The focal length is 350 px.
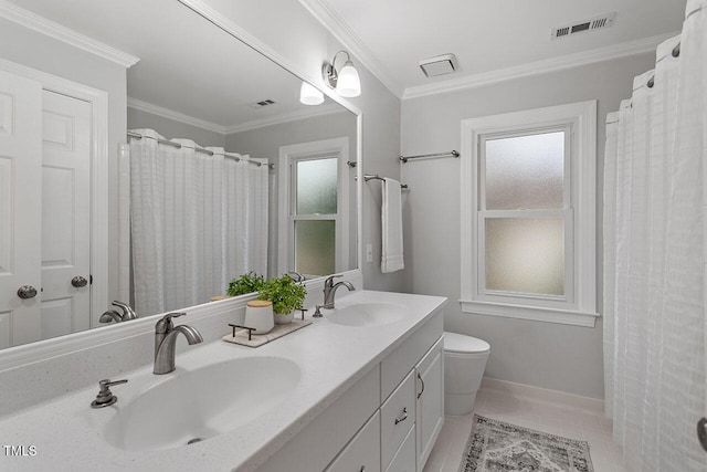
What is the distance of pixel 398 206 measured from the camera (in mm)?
2557

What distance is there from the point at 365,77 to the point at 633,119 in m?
1.50

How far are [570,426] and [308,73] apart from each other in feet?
8.34

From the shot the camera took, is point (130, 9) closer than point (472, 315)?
Yes

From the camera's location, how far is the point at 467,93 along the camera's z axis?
263 cm

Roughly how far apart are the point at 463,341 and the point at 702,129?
5.74ft

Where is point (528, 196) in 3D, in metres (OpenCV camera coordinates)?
(1.27, -0.29, 2.50)

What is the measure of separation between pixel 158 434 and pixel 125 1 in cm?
115

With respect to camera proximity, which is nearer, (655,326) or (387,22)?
(655,326)

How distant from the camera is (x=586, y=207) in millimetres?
2277

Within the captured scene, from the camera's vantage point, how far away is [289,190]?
5.32ft

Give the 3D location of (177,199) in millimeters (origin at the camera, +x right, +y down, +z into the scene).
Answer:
(-575, -119, 1127)

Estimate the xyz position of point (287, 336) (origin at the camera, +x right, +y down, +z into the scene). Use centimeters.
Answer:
(-23, 36, 123)

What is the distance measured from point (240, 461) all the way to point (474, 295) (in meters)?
2.34

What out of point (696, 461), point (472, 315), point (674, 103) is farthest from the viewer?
point (472, 315)

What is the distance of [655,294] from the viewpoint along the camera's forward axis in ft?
4.09

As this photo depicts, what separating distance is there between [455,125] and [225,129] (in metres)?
1.93

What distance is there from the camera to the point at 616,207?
1832mm

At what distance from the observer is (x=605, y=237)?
2.04 meters

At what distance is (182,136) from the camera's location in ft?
3.79

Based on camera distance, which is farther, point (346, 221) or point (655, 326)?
point (346, 221)

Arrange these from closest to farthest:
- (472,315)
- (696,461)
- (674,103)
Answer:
(696,461)
(674,103)
(472,315)

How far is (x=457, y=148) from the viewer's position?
8.73ft
